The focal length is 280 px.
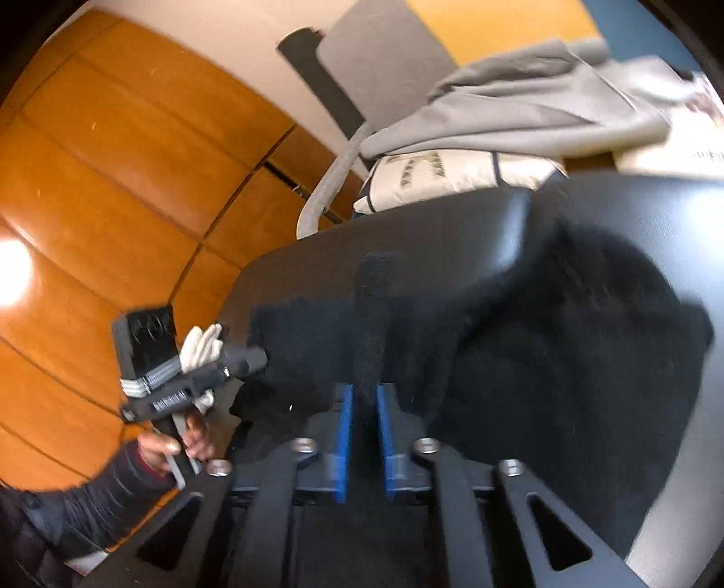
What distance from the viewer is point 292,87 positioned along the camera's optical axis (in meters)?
0.922

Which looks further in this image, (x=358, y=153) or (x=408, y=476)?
(x=358, y=153)

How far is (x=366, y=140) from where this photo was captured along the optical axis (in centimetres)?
67.9

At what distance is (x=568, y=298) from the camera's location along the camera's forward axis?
139 mm

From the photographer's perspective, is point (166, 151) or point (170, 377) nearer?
point (170, 377)

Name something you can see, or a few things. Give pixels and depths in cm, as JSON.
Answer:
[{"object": "grey garment", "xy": [521, 109], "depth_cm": 32.2}, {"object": "black garment", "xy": [566, 339], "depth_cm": 13.1}]

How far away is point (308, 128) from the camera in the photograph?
116.0 centimetres

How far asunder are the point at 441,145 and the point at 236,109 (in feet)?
3.460

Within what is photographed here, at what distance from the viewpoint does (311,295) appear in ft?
1.313

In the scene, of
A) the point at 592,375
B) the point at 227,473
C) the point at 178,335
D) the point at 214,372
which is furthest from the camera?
the point at 178,335

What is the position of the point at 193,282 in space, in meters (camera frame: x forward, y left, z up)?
(0.917, 0.628, 0.129)

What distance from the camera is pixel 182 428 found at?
224 mm

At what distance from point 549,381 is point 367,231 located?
1.009 feet

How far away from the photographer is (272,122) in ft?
3.417

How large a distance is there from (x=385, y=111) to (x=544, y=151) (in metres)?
0.546

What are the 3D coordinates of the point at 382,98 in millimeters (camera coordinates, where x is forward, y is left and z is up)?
(640, -67, 650)

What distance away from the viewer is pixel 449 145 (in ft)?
1.512

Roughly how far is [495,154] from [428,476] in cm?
51.6
